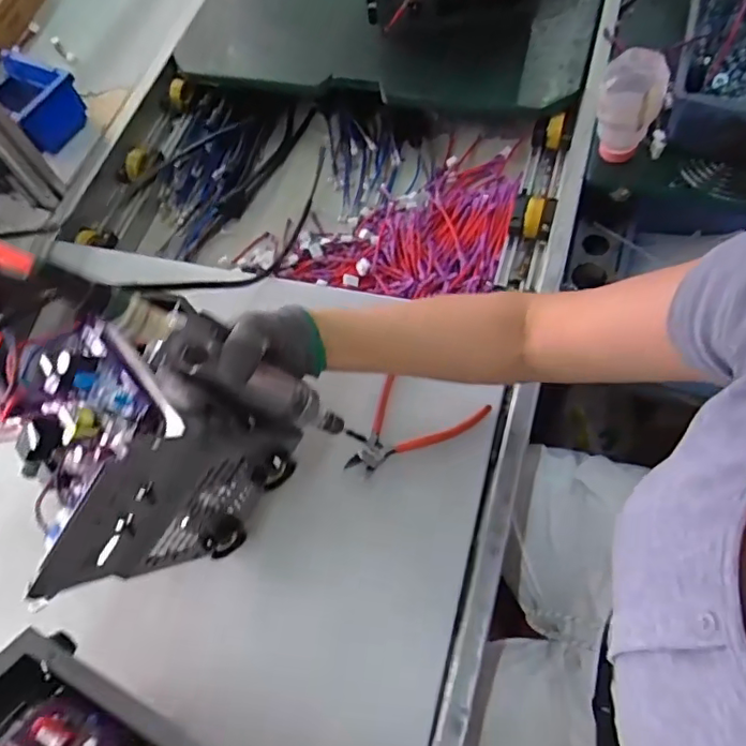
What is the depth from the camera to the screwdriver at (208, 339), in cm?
47.0
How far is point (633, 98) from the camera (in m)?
0.64
